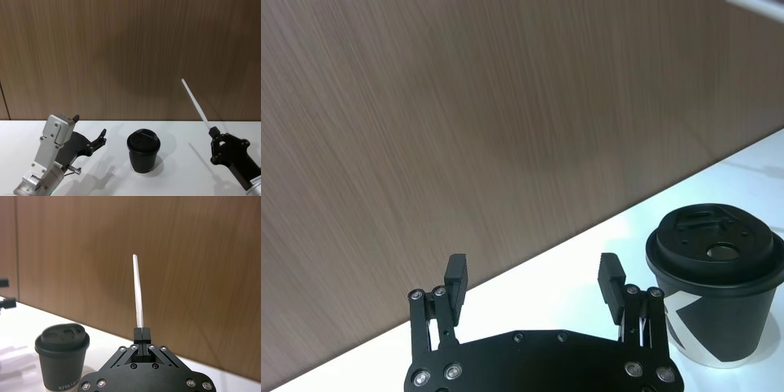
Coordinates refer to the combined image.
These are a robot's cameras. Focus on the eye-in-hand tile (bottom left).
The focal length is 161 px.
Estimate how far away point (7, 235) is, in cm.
59.9
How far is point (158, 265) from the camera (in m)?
0.415
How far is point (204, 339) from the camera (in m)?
0.411
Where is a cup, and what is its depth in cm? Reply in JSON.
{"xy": [58, 364], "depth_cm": 24.9}
